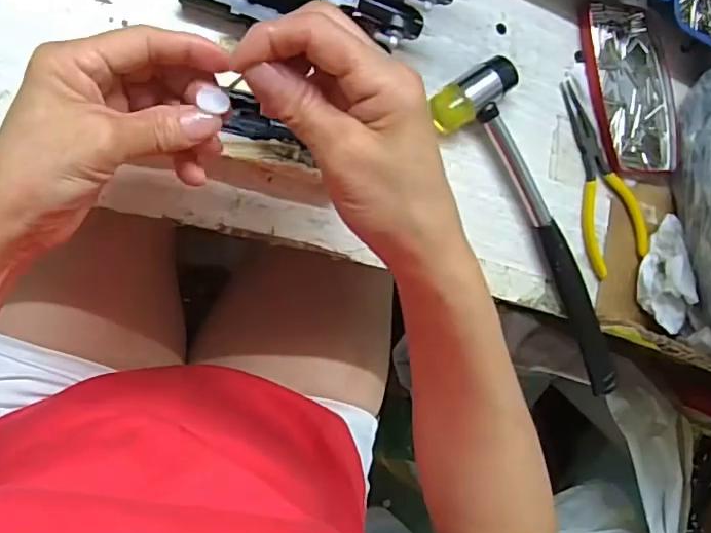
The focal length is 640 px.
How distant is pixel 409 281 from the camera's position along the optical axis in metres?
0.264

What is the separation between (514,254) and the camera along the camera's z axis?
405mm

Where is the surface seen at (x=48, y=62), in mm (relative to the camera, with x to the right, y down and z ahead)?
(-110, -81, 212)

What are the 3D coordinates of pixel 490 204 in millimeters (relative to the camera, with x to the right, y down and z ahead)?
(87, -39, 396)

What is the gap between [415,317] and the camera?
28.6 cm

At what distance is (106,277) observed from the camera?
1.469 feet

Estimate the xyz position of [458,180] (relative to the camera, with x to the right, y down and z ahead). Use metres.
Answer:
(0.065, -0.053, 0.388)

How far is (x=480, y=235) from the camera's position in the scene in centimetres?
39.6

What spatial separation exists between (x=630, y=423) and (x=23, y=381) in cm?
54.7

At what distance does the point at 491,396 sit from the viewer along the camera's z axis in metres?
0.289

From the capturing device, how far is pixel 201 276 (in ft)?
1.794

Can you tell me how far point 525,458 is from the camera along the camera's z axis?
31.1 cm

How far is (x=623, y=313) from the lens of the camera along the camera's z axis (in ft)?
1.429

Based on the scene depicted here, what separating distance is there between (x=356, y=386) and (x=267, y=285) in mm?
110
